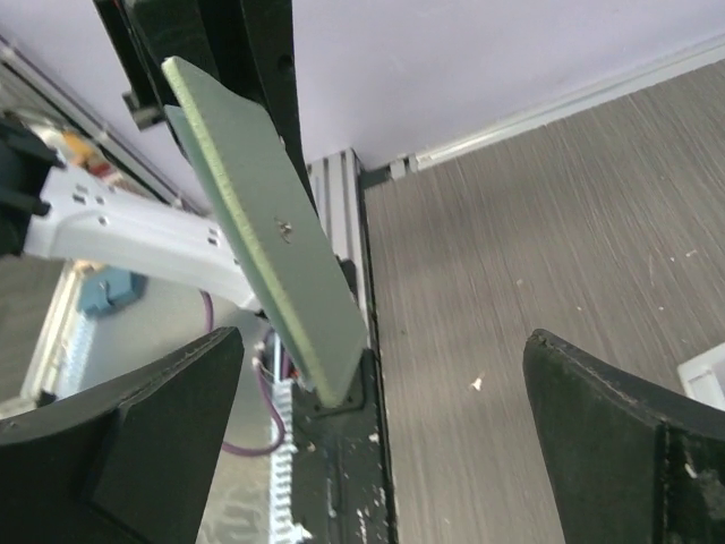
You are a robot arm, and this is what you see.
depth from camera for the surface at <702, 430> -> 2.7 inches
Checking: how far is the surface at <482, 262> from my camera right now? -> 21.9 inches
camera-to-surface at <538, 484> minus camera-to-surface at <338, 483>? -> -3.0 inches
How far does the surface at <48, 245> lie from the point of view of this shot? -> 14.9 inches
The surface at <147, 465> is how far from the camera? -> 3.7 inches
